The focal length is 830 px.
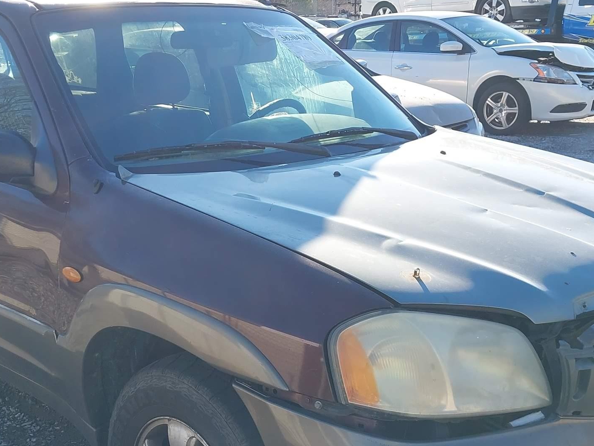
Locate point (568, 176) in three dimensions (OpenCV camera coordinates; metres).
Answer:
(0.96, -0.16, 3.02)

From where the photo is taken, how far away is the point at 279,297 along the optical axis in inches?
80.8

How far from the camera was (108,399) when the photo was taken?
107 inches

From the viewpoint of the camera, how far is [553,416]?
204 cm

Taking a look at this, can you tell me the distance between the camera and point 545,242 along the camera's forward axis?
2306 mm

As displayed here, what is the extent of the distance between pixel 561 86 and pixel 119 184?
971cm

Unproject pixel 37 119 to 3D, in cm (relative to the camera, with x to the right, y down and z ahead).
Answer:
(-89, -35, 281)

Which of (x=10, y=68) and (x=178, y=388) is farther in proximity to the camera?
(x=10, y=68)

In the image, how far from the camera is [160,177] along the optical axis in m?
2.62

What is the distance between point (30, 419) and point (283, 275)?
2205mm

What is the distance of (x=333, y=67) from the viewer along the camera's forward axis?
3800 millimetres

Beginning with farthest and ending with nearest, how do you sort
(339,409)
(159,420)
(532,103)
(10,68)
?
1. (532,103)
2. (10,68)
3. (159,420)
4. (339,409)

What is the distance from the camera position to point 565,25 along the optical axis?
17601mm

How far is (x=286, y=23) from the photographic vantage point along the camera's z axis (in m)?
3.91

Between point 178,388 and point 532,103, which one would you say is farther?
point 532,103

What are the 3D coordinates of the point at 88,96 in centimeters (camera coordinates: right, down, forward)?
(-73, -44, 287)

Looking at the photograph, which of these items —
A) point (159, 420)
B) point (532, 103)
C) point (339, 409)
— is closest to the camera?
point (339, 409)

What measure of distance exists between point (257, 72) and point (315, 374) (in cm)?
181

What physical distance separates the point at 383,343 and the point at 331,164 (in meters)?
1.06

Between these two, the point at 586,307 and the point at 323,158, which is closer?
the point at 586,307

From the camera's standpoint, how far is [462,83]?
1157 centimetres

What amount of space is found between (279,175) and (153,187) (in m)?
0.43

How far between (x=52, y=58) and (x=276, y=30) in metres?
1.20
